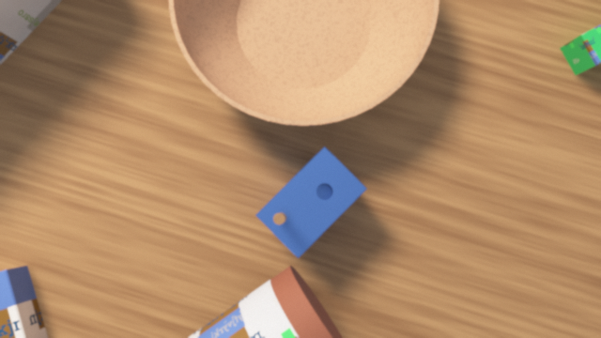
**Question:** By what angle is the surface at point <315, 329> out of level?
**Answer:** 3°

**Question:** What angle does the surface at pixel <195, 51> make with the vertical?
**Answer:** 24°

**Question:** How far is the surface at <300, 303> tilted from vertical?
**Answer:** 61°

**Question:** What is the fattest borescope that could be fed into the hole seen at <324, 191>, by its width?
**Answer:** 1.0 cm

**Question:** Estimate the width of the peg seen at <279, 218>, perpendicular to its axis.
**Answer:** 0.6 cm

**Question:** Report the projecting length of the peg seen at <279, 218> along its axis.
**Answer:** 3.2 cm

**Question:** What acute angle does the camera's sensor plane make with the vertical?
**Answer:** 85°

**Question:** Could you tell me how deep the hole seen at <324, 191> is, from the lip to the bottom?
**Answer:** 1.1 cm

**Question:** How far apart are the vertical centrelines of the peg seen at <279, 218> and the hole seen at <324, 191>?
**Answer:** 3.1 cm

